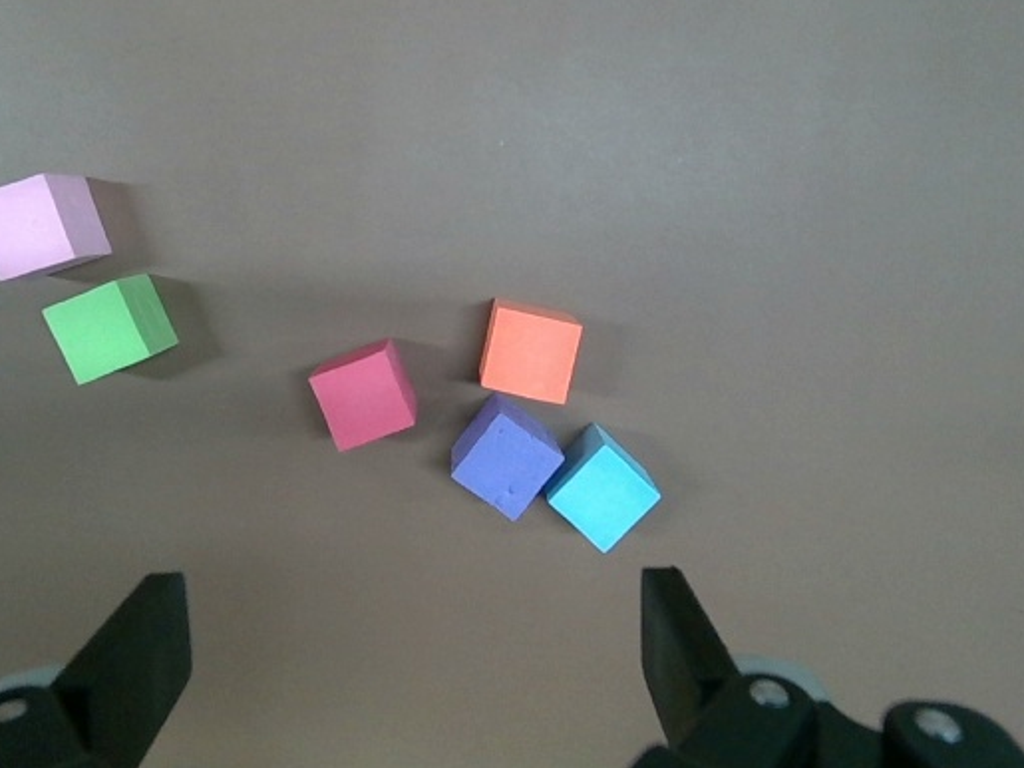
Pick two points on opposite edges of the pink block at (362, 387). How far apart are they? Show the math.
Physical size ≈ 6.3 cm
Endpoints: (349, 354), (381, 436)
Apparent size = √((381 − 349)² + (436 − 354)²) = 88 px
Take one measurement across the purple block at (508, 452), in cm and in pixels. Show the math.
Physical size ≈ 6.9 cm
Endpoints: (477, 494), (535, 418)
Apparent size = √((535 − 477)² + (494 − 418)²) = 96 px
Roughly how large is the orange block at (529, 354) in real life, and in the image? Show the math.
Physical size ≈ 6.6 cm
Endpoints: (521, 396), (539, 307)
Apparent size = √((539 − 521)² + (396 − 307)²) = 91 px
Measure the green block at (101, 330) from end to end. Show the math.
Physical size ≈ 7.7 cm
Endpoints: (59, 348), (162, 305)
Apparent size = √((162 − 59)² + (348 − 305)²) = 112 px
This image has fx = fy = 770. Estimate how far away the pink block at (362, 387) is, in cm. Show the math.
Distance from the camera = focal length × physical size ÷ apparent size = 770 × 6.3 ÷ 88 = 55.1 cm
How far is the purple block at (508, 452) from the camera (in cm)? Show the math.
Distance from the camera = focal length × physical size ÷ apparent size = 770 × 6.9 ÷ 96 = 55.3 cm
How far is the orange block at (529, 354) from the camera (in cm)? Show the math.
Distance from the camera = focal length × physical size ÷ apparent size = 770 × 6.6 ÷ 91 = 55.8 cm
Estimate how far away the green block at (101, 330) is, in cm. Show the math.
Distance from the camera = focal length × physical size ÷ apparent size = 770 × 7.7 ÷ 112 = 52.9 cm
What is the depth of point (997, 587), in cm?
62.7
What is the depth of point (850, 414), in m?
0.610
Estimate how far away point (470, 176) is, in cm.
59.1
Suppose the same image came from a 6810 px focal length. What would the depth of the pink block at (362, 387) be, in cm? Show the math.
Distance from the camera = focal length × physical size ÷ apparent size = 6810 × 6.3 ÷ 88 = 487.5 cm
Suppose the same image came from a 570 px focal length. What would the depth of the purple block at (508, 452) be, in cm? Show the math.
Distance from the camera = focal length × physical size ÷ apparent size = 570 × 6.9 ÷ 96 = 41.0 cm
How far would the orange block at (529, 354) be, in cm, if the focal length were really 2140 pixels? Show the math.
Distance from the camera = focal length × physical size ÷ apparent size = 2140 × 6.6 ÷ 91 = 155.2 cm
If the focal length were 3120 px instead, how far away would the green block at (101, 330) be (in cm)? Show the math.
Distance from the camera = focal length × physical size ÷ apparent size = 3120 × 7.7 ÷ 112 = 214.5 cm
